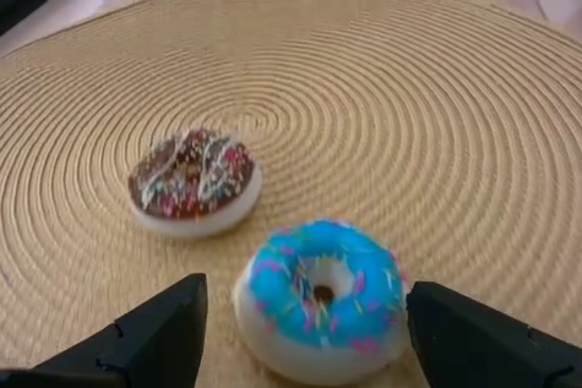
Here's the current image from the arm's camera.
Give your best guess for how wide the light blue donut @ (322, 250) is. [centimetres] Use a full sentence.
The light blue donut @ (322, 250) is roughly 4.2 centimetres across.
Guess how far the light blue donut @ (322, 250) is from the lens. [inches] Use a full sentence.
From the lens, the light blue donut @ (322, 250) is about 4.6 inches away.
